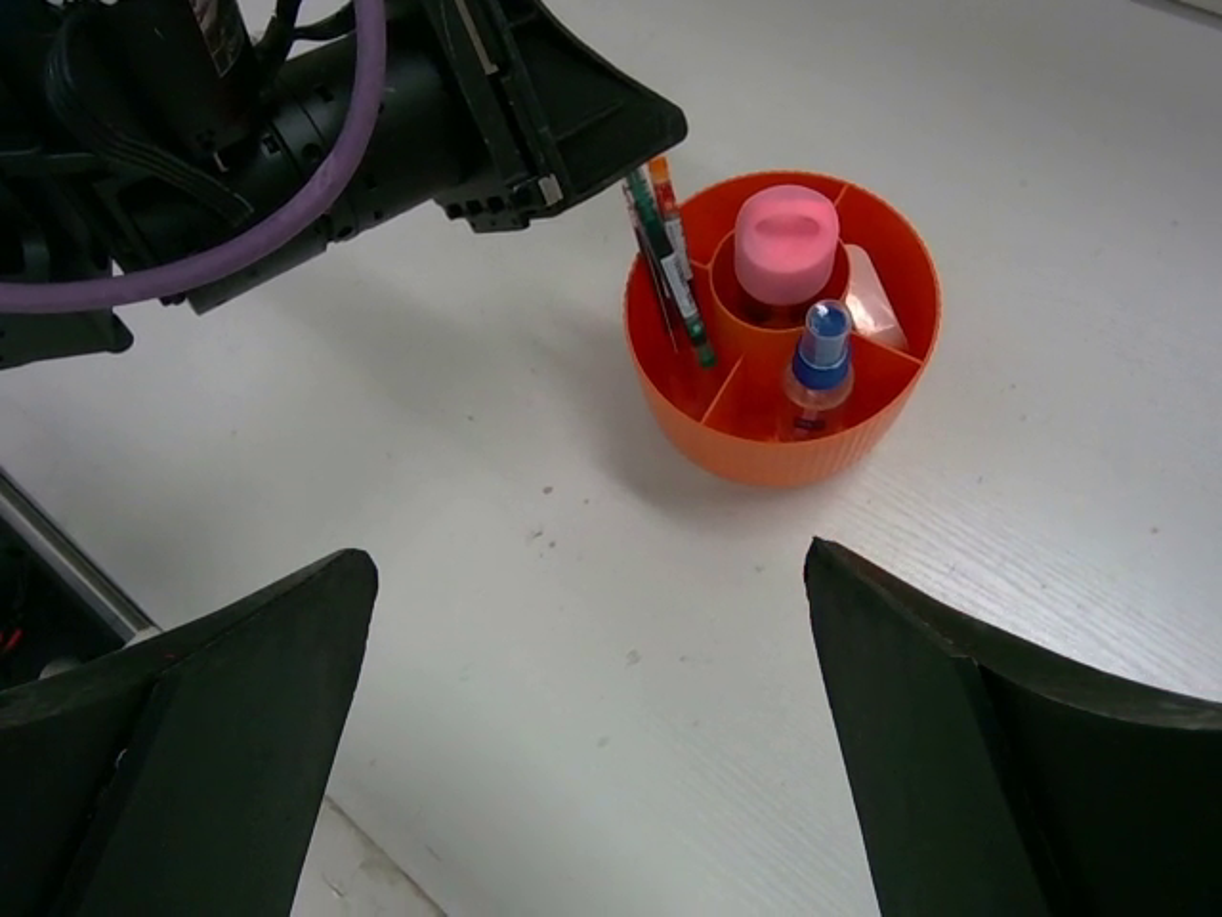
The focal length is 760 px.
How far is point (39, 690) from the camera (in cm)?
8.1
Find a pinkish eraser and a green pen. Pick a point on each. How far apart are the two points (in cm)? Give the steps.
Pinkish eraser: pixel (787, 230), depth ≈ 29.6 cm
Green pen: pixel (655, 230), depth ≈ 35.1 cm
Difference in the image plane ≈ 5.2 cm
Depth difference = 35.1 - 29.6 = 5.5 cm
Straight-line distance = sqrt(difference in the image plane^2 + depth difference^2) = sqrt(5.2^2 + 5.5^2) = 7.6 cm
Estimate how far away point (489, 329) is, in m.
0.49
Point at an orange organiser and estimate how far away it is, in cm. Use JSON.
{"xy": [715, 411], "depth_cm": 34.6}
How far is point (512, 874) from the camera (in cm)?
38.0
